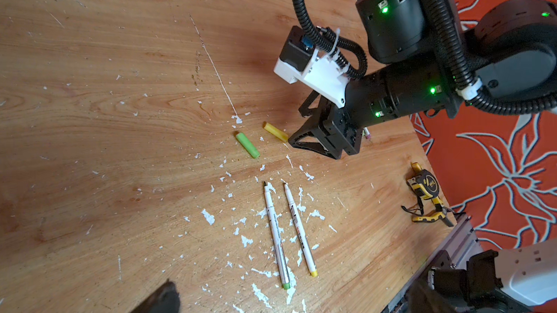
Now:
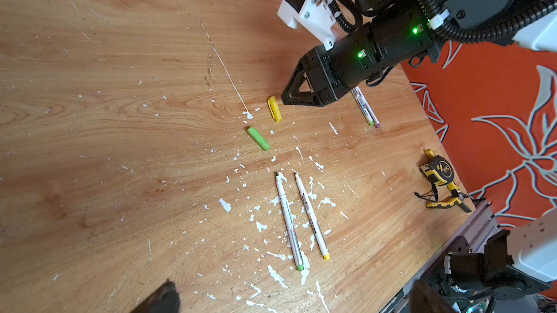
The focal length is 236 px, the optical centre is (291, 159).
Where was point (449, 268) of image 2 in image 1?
[433, 284]
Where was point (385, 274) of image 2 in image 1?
[371, 290]
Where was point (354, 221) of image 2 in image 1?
[343, 235]
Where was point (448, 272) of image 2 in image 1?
[432, 288]
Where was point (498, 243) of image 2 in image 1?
[485, 263]
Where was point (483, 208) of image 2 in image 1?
[463, 222]
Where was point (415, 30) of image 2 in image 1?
moved
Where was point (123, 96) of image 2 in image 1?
[98, 90]
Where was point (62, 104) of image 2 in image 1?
[22, 95]
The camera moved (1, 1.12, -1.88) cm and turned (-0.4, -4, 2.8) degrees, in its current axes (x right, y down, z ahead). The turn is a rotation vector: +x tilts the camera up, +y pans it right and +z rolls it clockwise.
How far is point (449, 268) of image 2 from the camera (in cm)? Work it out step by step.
Same point in image 1: (433, 284)
Lens distortion: small, but non-square pixels can throw off triangulation
Depth ≈ 46.5 cm
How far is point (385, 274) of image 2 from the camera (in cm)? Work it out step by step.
Same point in image 1: (371, 290)
Lens distortion: small, but non-square pixels can throw off triangulation
Depth ≈ 40.4 cm
